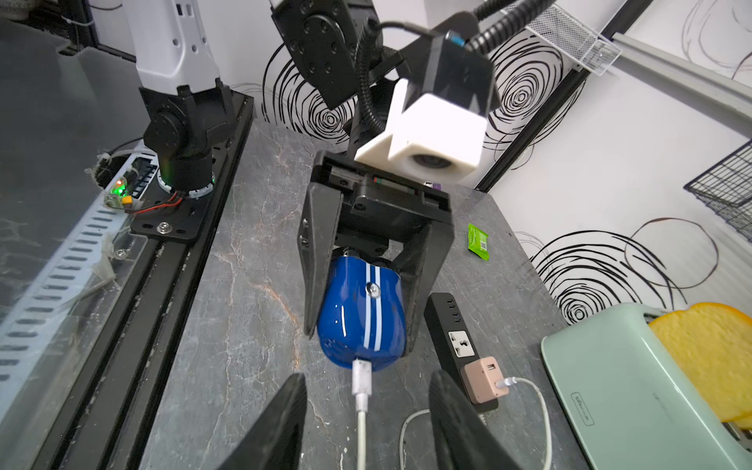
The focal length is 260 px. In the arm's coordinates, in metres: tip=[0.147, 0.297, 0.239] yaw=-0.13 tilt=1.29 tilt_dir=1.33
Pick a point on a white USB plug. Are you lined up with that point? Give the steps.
White USB plug: pixel (362, 377)
Where the gripper would land, going straight down: (277, 468)
Offset right in the picture ≈ 0.011 m
Offset up in the picture ≈ 0.016 m
Picture right, in the arm's axes = (cos(yaw), sin(yaw)) = (cos(-0.13), sin(-0.13)) = (0.992, -0.130)
Picture up, in the arm's axes = (-sin(yaw), cos(yaw)) = (0.130, 0.992)
Move = offset right × picture right + offset up × picture up = 0.011 × (0.992, -0.130) + 0.016 × (0.130, 0.992) = (0.013, 0.014) m
Target = tip + move = (0.147, 0.297) + (0.013, 0.014) = (0.160, 0.311) m
Length of the move = √(0.013² + 0.014²) = 0.019 m
Lined up (within 0.02 m)? 0.019 < 0.02, so yes
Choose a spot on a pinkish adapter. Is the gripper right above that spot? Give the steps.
Pinkish adapter: pixel (484, 376)
Where the gripper would land, going straight down: (277, 468)
Offset right in the picture ≈ 0.213 m
Offset up in the picture ≈ 0.083 m
Picture right, in the arm's axes = (cos(yaw), sin(yaw)) = (cos(-0.13), sin(-0.13)) = (0.992, -0.130)
Picture up, in the arm's axes = (-sin(yaw), cos(yaw)) = (0.130, 0.992)
Move = offset right × picture right + offset up × picture up = 0.213 × (0.992, -0.130) + 0.083 × (0.130, 0.992) = (0.222, 0.055) m
Target = tip + move = (0.147, 0.297) + (0.222, 0.055) = (0.369, 0.352) m
Length of the move = √(0.222² + 0.055²) = 0.229 m
Lined up (within 0.02 m)? 0.229 ≥ 0.02, so no
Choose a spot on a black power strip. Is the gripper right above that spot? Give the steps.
Black power strip: pixel (448, 326)
Where the gripper would land, going straight down: (277, 468)
Offset right in the picture ≈ 0.209 m
Offset up in the picture ≈ 0.163 m
Picture right, in the arm's axes = (cos(yaw), sin(yaw)) = (cos(-0.13), sin(-0.13)) = (0.992, -0.130)
Picture up, in the arm's axes = (-sin(yaw), cos(yaw)) = (0.130, 0.992)
Move = offset right × picture right + offset up × picture up = 0.209 × (0.992, -0.130) + 0.163 × (0.130, 0.992) = (0.229, 0.135) m
Target = tip + move = (0.147, 0.297) + (0.229, 0.135) = (0.376, 0.432) m
Length of the move = √(0.229² + 0.135²) = 0.266 m
Lined up (within 0.02 m)? 0.266 ≥ 0.02, so no
